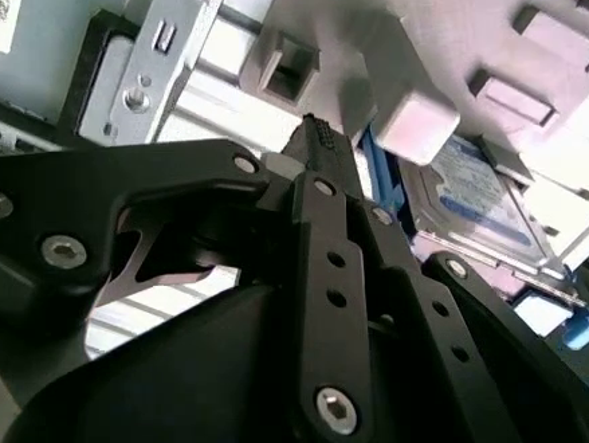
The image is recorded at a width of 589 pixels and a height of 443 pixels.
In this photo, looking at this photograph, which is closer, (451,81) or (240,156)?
(240,156)

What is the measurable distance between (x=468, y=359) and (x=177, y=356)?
0.151ft

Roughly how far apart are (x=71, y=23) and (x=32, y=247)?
14.3 cm

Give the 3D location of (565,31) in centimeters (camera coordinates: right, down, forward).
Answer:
(16.6, -11.6, 32.0)

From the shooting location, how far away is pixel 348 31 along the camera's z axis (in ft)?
1.098

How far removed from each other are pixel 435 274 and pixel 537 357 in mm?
27

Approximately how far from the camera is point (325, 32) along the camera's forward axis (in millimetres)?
336

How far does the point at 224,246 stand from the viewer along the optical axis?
113 mm

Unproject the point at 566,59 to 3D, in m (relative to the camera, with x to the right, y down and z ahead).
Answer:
(0.176, -0.104, 0.338)

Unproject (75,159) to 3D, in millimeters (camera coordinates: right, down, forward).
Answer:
(-38, -11, 90)

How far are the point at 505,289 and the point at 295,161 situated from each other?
166mm

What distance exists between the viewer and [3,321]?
7.2cm

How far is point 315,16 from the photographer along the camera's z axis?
0.330 meters

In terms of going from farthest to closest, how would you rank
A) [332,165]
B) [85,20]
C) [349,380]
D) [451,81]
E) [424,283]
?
[451,81]
[85,20]
[332,165]
[424,283]
[349,380]

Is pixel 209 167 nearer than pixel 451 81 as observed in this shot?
Yes

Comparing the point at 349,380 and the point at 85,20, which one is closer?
the point at 349,380

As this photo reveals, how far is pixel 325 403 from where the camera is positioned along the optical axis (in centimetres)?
6.7

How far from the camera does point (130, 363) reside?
0.067 meters

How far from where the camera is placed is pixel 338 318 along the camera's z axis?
0.266 ft

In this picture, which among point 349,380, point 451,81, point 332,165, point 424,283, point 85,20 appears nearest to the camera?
point 349,380

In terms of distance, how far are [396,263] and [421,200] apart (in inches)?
6.32

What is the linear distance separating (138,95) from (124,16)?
2.8 centimetres

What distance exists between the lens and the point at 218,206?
0.108m
